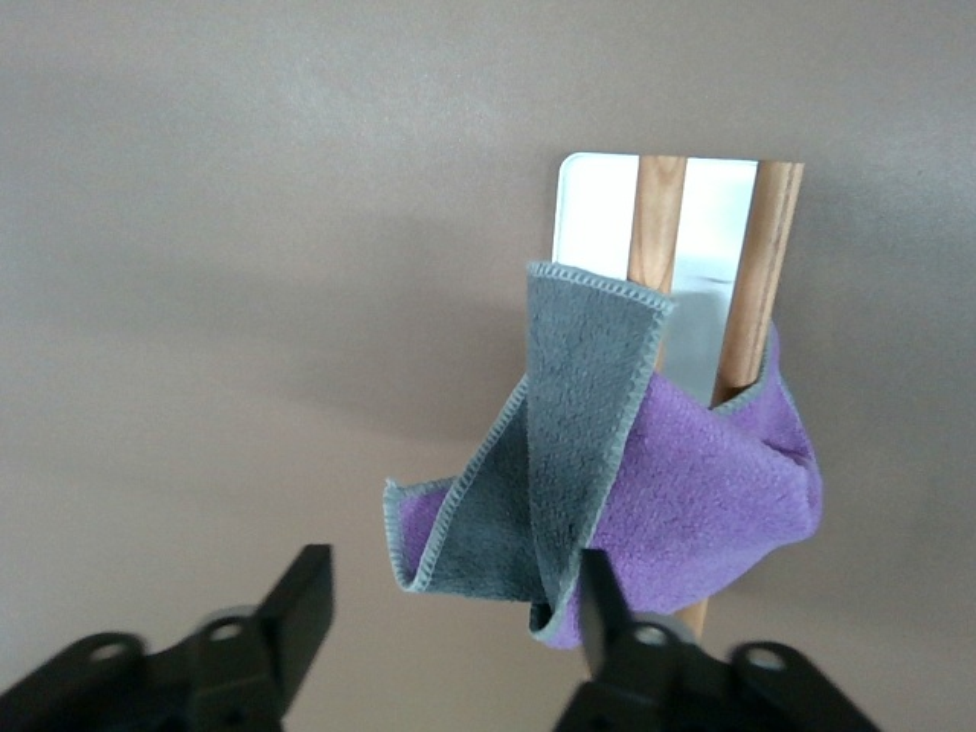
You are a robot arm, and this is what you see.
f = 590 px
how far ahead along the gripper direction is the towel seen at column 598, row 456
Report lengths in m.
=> That'd be 0.023 m.
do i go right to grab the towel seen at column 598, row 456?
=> yep
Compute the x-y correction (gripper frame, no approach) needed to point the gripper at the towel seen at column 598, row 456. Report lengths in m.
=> You'd move 0.043 m to the right and 0.034 m up.
